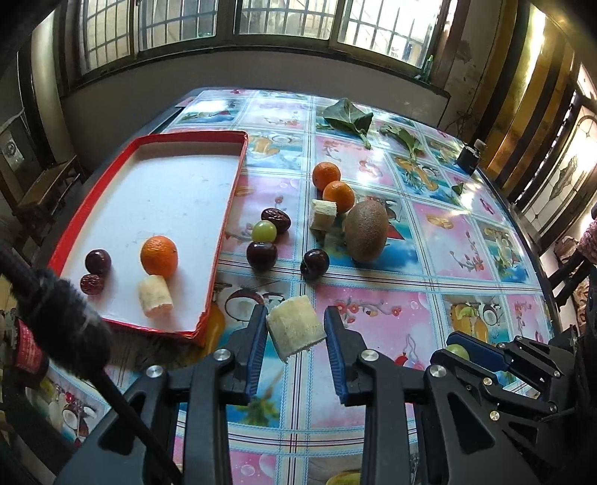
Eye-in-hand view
Need to know the nearer one: point (x=280, y=403) or point (x=420, y=155).
A) point (x=280, y=403)
B) point (x=420, y=155)
A
Need to know the nearer one: point (x=244, y=410) or point (x=368, y=193).
A) point (x=244, y=410)
B) point (x=368, y=193)
A
Need to know the nearer one: point (x=293, y=163) or point (x=322, y=398).
A) point (x=322, y=398)
B) point (x=293, y=163)
A
please estimate depth for point (x=303, y=152)
A) 15.3cm
B) 70.8cm
C) 32.9cm
D) 152.1cm
C
